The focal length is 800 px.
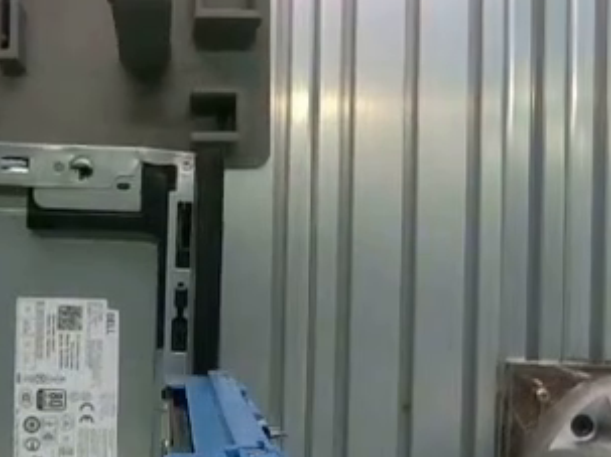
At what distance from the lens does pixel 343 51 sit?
0.51 m

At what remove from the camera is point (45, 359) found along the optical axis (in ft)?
1.03

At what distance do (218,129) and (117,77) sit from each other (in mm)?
71

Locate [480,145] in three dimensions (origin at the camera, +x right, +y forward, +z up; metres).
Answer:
(0.106, 0.518, 0.050)

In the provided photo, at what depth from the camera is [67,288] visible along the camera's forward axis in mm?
318

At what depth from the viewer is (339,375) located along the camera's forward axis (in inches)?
19.59

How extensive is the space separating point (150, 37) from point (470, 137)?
0.21 meters

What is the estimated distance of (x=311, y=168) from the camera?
0.50 metres

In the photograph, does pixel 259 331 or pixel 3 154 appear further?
pixel 259 331

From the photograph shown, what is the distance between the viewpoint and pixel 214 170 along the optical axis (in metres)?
0.32

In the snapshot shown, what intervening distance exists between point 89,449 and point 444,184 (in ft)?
0.94

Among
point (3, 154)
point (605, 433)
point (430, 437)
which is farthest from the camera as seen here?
point (430, 437)

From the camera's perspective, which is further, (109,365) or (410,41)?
(410,41)

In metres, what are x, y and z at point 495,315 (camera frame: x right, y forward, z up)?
(0.114, 0.513, -0.054)

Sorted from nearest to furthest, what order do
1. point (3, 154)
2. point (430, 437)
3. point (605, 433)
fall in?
point (3, 154), point (605, 433), point (430, 437)

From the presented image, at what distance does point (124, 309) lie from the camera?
12.66 inches

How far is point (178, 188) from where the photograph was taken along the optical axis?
1.047 feet

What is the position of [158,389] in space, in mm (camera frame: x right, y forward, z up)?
(-60, 319, -66)

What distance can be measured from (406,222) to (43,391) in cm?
26.8

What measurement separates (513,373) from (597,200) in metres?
0.12

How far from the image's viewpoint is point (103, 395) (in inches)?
12.53

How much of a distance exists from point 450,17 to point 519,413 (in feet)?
0.81

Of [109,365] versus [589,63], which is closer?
[109,365]
